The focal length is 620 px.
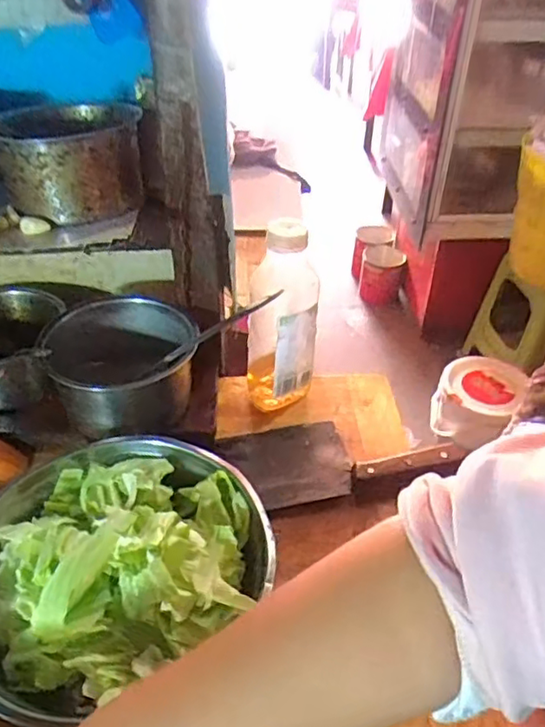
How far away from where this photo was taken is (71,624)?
0.421m

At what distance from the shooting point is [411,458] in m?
0.604

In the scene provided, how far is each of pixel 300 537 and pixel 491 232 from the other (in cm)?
141.6

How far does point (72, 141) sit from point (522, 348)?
54.35 inches

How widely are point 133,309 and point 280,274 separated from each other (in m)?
0.165

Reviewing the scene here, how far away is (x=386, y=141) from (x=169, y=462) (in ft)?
5.860

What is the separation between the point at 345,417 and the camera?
680 mm

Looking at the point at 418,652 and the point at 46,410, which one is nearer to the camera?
the point at 418,652

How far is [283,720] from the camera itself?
11.43 inches

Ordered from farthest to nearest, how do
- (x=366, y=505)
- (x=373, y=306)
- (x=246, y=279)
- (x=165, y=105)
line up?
(x=373, y=306) > (x=246, y=279) > (x=366, y=505) > (x=165, y=105)

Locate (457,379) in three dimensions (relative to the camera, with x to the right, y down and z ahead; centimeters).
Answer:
(48.5, 4.4, 164.1)

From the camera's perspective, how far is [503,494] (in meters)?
0.264

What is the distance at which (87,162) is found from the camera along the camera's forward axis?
19.56 inches

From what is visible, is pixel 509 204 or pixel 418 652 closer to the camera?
pixel 418 652

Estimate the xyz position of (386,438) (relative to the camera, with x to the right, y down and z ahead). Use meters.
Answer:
(0.124, 0.082, 0.676)

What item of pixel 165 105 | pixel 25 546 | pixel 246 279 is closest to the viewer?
pixel 25 546

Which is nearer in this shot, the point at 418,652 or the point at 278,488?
the point at 418,652

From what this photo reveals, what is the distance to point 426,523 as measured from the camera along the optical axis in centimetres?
29.9

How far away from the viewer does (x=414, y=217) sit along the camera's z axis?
1744mm

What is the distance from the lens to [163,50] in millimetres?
497

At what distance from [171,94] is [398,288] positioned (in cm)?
169.7

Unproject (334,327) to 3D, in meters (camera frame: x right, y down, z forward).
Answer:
(0.205, -0.118, 2.086)

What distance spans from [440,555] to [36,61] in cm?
54.4
